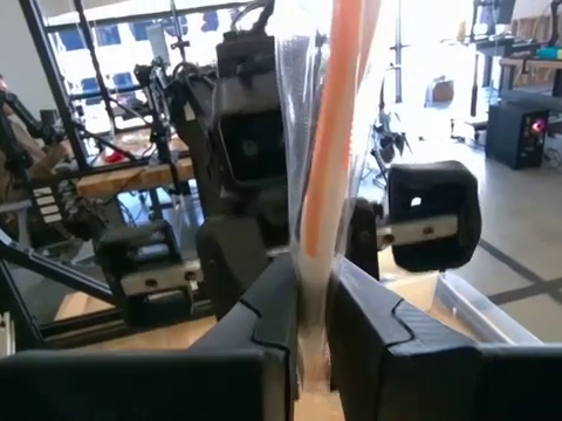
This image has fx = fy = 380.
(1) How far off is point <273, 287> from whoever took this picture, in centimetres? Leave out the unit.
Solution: 8.2
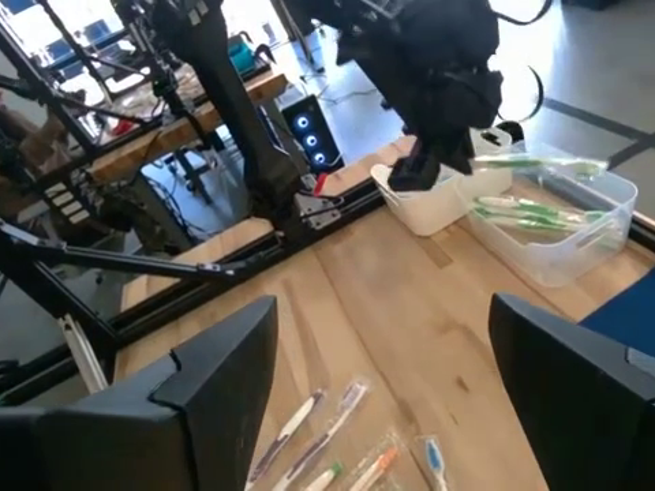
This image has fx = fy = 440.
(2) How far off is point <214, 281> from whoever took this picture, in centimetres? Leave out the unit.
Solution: 76.1
